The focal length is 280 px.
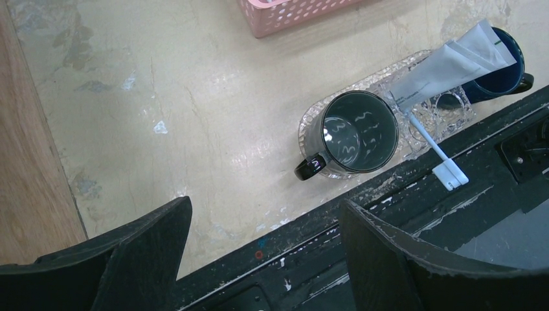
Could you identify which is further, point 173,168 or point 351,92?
point 173,168

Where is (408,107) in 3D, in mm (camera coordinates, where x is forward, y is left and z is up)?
(317, -149, 56)

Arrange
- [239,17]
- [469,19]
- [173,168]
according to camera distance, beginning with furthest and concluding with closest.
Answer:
[469,19] > [239,17] > [173,168]

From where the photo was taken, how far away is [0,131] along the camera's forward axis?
1.020 ft

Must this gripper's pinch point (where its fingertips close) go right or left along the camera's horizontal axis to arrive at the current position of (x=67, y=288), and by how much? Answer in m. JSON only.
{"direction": "left", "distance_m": 0.038}

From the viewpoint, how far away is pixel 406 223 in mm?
390

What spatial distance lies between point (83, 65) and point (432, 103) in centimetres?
43.0

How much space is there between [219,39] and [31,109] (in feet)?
0.784

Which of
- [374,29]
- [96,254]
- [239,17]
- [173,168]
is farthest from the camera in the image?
[374,29]

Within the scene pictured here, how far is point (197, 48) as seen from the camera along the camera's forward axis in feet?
1.224

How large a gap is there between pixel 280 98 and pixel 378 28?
0.639ft

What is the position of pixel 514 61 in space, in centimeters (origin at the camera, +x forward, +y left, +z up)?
(25.1, -21.5, 8.7)

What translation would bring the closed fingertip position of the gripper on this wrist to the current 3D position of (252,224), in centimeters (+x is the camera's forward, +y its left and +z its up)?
(21.0, 2.6, -6.2)

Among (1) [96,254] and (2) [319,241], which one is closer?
(1) [96,254]

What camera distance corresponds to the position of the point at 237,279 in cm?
34.8

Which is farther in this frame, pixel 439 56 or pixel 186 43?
pixel 186 43

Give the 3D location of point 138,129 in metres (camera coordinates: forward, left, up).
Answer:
(0.348, 0.174, 0.034)

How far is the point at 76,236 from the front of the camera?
0.313 m

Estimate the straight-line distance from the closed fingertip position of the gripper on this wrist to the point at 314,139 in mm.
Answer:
179

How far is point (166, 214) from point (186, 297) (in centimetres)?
27.5

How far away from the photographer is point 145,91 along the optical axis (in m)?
0.355

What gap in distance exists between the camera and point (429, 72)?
26.4 centimetres

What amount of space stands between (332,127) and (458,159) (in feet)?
0.685

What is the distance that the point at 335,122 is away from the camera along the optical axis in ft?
1.245

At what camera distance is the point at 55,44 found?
0.343m

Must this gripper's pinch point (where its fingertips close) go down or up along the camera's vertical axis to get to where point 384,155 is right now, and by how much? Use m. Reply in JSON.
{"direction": "up", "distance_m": 0.026}

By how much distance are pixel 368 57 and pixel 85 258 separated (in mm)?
429
